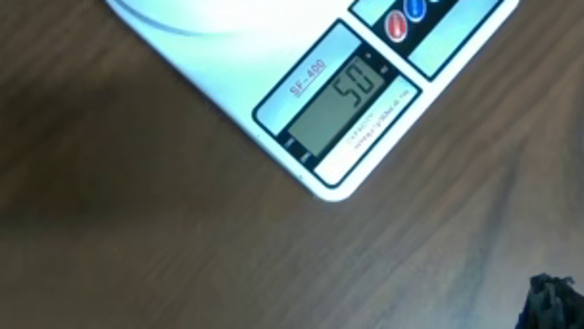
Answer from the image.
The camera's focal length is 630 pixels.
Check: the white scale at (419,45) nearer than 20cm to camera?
No.
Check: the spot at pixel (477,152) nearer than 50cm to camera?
Yes.
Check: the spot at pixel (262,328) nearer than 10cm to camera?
No.
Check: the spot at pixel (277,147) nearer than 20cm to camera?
No.
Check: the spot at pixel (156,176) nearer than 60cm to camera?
Yes.
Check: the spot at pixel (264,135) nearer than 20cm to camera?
No.
